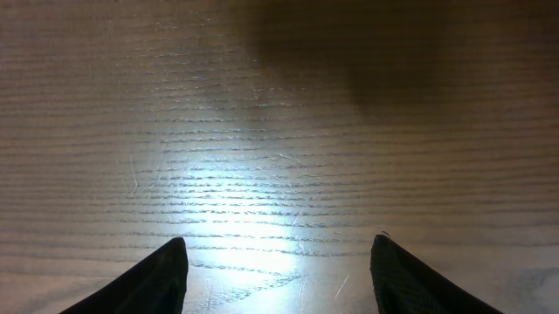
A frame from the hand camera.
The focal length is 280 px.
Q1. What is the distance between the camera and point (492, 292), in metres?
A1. The camera is 0.179 metres from point (492, 292).

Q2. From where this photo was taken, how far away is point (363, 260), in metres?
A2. The camera is 0.171 metres from point (363, 260).

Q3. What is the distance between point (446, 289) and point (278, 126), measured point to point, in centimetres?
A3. The distance is about 10.3 centimetres.

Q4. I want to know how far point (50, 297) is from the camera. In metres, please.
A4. 0.179 metres, roughly.

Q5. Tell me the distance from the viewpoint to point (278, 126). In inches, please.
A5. Looks like 5.8 inches.

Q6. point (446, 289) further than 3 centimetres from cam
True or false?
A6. true

